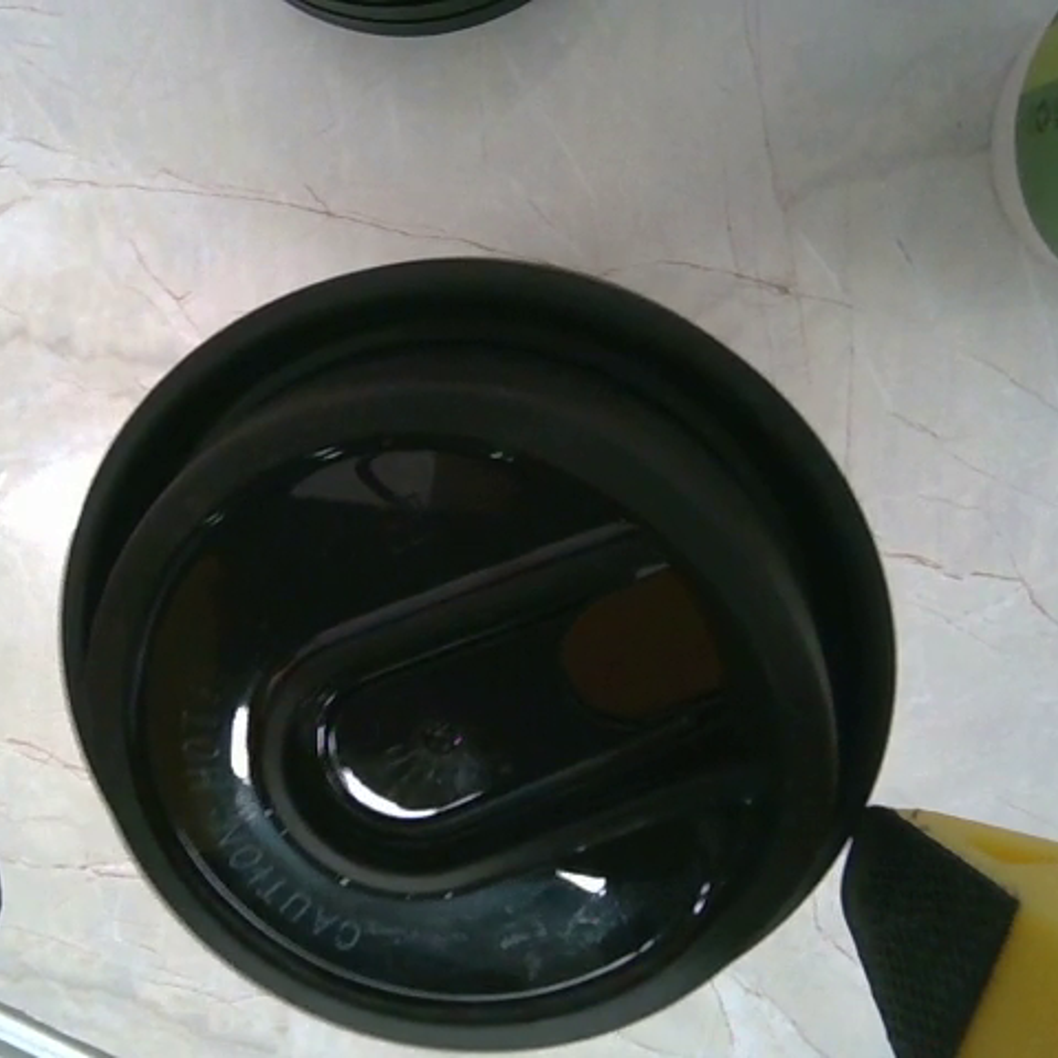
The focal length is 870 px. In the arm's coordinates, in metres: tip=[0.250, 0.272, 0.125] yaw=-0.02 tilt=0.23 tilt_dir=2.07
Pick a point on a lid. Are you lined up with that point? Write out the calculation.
Lid: pixel (470, 664)
Where the gripper would land: (417, 858)
Error right in the picture ≈ 0.005 m
Error up in the picture ≈ 0.025 m
Picture right, in the arm's axes = (cos(yaw), sin(yaw)) = (cos(-0.02), sin(-0.02)) = (1.000, -0.020)
Picture up, in the arm's axes = (-sin(yaw), cos(yaw)) = (0.020, 1.000)
Move = error right × picture right + error up × picture up = 0.005 × (1.000, -0.020) + 0.025 × (0.020, 1.000) = (0.005, 0.025) m
New position = tip + move = (0.250, 0.272) + (0.005, 0.025) = (0.255, 0.297) m
Distance to move = √(0.005² + 0.025²) = 0.025 m
Lined up (within 0.02 m)? 0.025 ≥ 0.02, so no
